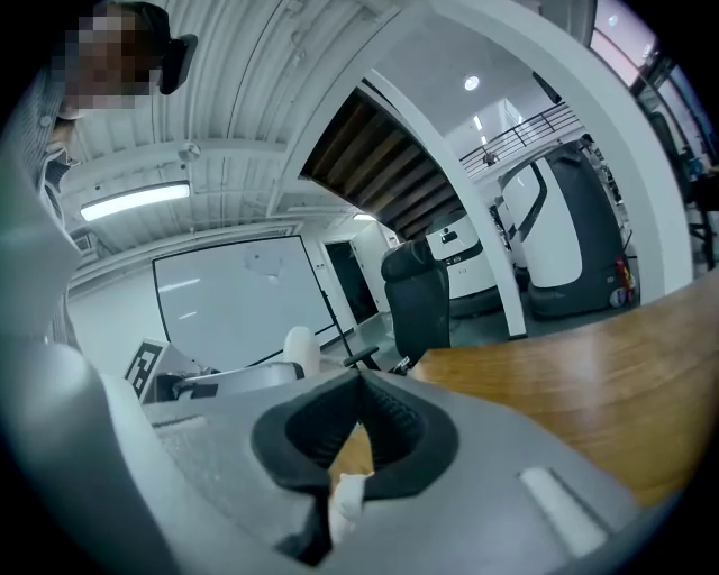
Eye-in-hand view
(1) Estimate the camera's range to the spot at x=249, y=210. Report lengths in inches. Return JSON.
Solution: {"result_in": 89.8}
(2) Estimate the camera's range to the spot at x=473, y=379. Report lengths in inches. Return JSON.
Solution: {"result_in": 11.5}
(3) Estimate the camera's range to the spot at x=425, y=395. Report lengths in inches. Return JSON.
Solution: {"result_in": 3.1}
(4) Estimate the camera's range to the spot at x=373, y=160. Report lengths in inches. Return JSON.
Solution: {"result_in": 69.8}
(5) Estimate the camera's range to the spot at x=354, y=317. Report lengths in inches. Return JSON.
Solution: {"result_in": 137.1}
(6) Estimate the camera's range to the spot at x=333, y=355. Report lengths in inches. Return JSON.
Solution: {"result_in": 94.2}
